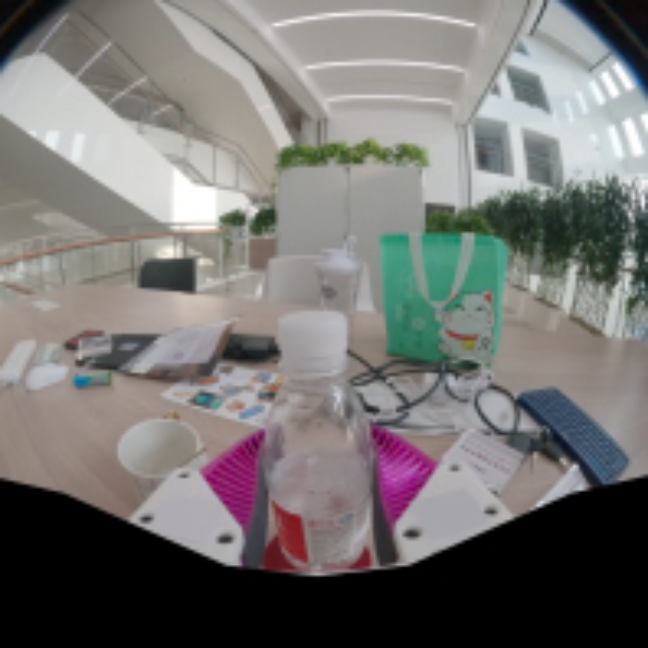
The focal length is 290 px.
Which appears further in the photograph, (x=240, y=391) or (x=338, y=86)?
(x=338, y=86)

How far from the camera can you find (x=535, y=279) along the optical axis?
298.0 centimetres

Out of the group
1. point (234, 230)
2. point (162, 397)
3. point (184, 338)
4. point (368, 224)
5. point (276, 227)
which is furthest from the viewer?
point (234, 230)

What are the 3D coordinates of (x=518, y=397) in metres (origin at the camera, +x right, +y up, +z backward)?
(0.325, -0.125, -0.382)

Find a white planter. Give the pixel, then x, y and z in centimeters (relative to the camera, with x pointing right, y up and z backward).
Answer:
[351,201], at (28.2, 122.5, -267.2)

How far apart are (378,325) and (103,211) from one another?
4358 mm

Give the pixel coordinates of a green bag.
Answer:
(450, 289)

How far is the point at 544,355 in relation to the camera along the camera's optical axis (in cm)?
56.3

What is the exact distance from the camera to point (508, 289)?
3.542 meters

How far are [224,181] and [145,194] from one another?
6.461 ft

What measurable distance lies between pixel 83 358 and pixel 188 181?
193.42 inches

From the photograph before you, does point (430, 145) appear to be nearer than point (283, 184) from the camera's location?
No

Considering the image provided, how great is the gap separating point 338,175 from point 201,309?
2349 mm

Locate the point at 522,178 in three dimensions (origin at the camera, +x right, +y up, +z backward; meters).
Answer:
(4.499, 3.232, -4.594)

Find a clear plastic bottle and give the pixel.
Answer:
[315, 459]

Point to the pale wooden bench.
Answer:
[83,427]

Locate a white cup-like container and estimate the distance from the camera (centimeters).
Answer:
[158, 456], 22.6 centimeters

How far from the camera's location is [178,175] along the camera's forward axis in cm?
395.2

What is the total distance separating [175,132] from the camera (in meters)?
3.831

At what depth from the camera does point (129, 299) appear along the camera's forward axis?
1026mm

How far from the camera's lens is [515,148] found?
4.447 metres

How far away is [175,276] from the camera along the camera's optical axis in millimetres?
1544
